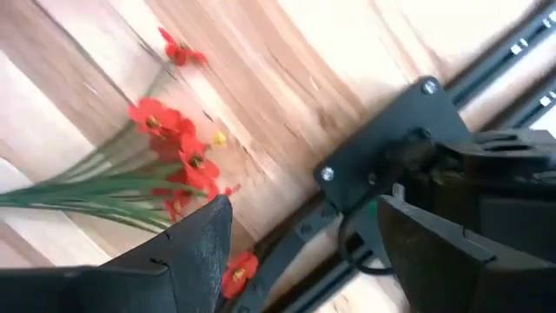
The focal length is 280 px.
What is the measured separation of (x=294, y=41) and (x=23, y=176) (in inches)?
9.44

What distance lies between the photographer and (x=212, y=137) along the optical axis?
232 millimetres

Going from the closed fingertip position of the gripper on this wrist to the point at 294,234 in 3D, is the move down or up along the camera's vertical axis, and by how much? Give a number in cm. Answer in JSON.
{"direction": "down", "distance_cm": 4.5}

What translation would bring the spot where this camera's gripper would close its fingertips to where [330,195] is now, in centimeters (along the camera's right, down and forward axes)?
(2.7, 1.2, 11.6)

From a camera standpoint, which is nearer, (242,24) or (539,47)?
(242,24)

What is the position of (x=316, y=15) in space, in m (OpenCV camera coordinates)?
(0.028, -0.118, 0.232)

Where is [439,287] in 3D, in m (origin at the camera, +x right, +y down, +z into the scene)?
(0.040, 0.033, 0.071)

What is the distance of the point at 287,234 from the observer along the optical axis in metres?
0.23

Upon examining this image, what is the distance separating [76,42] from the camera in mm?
208

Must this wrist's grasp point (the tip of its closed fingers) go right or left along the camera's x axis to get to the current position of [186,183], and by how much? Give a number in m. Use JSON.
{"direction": "left", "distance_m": 0.081}

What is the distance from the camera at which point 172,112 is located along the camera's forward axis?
220mm

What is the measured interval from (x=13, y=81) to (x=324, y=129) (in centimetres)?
24.1

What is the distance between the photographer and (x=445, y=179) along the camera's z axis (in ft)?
0.38

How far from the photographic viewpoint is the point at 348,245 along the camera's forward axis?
0.24 meters

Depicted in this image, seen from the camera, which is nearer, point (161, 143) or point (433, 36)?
point (161, 143)

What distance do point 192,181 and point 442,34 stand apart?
9.76 inches

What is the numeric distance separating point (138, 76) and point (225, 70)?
0.07 m

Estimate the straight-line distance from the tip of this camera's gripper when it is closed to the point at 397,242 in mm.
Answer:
33

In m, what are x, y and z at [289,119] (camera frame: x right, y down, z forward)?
(0.005, -0.032, 0.240)

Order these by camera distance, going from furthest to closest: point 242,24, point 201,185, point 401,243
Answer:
point 242,24
point 201,185
point 401,243

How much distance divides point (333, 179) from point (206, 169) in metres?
0.10

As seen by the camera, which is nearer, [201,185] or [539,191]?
[539,191]

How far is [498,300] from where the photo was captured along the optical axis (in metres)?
0.05

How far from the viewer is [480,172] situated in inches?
4.29

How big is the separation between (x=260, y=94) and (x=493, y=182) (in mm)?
174

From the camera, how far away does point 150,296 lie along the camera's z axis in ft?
0.17

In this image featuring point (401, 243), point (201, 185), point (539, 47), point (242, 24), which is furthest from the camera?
point (539, 47)
